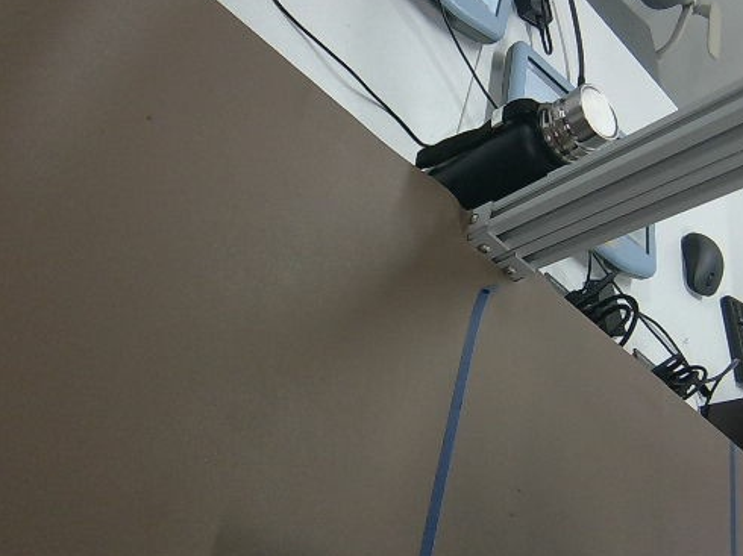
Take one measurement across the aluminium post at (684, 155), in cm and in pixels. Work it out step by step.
Actual size ≈ 6.4 cm
Edge pixels: (665, 117), (707, 201)
Apparent size = sqrt((707 - 665)^2 + (201 - 117)^2) = 94 px
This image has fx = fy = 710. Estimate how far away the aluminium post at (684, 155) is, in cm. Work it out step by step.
Depth = focal length * actual size / apparent size = 710 * 6.4 / 94 = 48.3 cm
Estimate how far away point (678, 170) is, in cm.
46.0
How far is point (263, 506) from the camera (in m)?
0.39
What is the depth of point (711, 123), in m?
0.43
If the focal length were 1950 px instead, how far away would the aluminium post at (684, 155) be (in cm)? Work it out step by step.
Depth = focal length * actual size / apparent size = 1950 * 6.4 / 94 = 132.8 cm
